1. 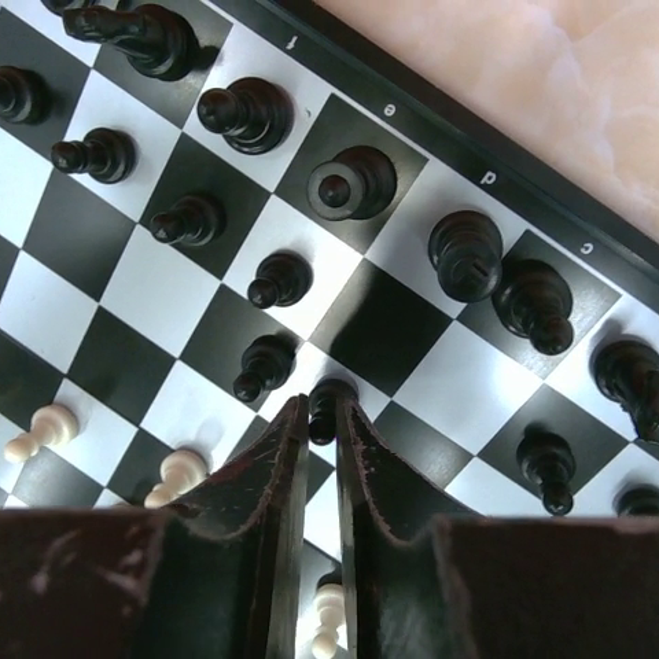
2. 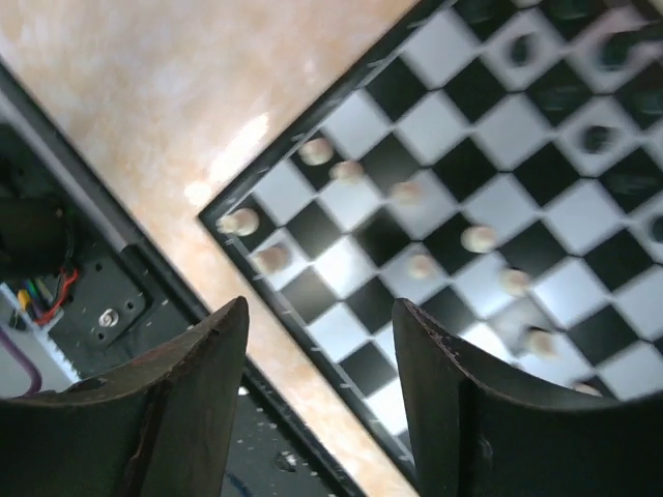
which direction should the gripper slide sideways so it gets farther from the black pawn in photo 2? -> left
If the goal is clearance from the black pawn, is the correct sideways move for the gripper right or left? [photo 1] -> right
